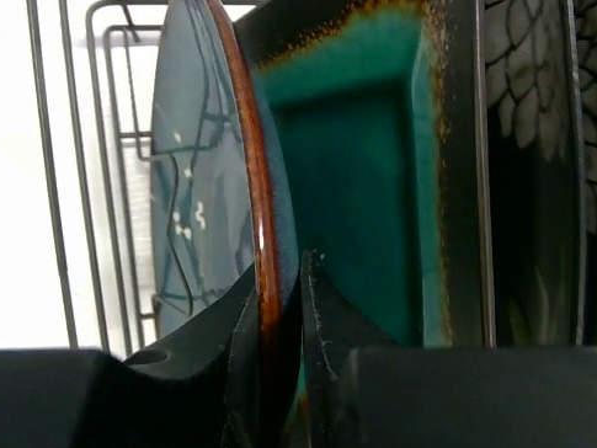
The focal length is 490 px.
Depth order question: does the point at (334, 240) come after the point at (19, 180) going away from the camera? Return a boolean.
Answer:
False
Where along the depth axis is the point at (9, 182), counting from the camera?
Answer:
28.7 centimetres
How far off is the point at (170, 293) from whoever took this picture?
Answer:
26.3 centimetres
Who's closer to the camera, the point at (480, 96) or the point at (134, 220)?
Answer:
The point at (480, 96)
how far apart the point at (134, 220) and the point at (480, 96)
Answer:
24.3 centimetres
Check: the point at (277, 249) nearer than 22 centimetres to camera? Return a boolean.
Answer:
True
